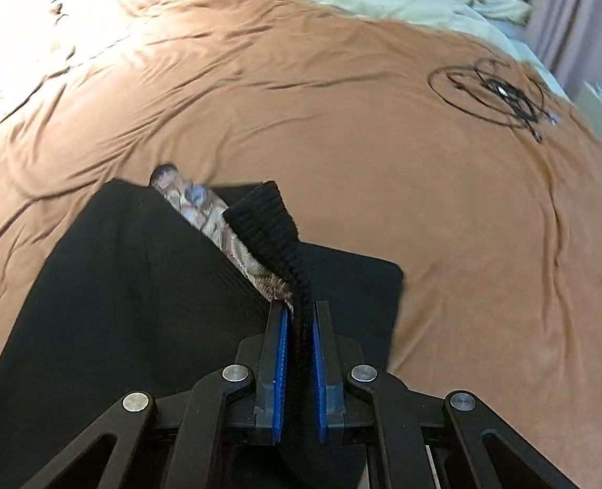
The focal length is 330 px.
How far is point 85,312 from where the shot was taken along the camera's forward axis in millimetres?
216

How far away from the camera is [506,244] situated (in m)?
0.310

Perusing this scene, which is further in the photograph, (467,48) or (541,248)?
(467,48)

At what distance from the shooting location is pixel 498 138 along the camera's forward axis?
0.444 meters

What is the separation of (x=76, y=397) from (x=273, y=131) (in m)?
0.360

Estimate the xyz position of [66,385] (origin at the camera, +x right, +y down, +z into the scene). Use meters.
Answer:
(-0.169, 0.106, 0.180)

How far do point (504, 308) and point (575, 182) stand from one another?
1.123 ft

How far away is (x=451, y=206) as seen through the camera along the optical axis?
340mm

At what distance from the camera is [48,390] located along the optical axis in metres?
0.173

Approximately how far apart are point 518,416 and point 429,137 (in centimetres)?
36.6

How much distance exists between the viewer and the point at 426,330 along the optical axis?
249 millimetres

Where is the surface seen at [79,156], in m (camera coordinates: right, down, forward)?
(-0.287, -0.110, 0.347)

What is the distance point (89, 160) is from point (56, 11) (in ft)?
2.517

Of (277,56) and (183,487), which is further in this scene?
(277,56)

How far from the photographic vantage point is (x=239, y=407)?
0.226 ft

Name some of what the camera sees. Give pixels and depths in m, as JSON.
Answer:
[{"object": "brown bedspread", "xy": [355, 126], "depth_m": 0.423}]

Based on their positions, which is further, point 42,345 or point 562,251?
point 562,251

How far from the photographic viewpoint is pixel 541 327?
9.85 inches
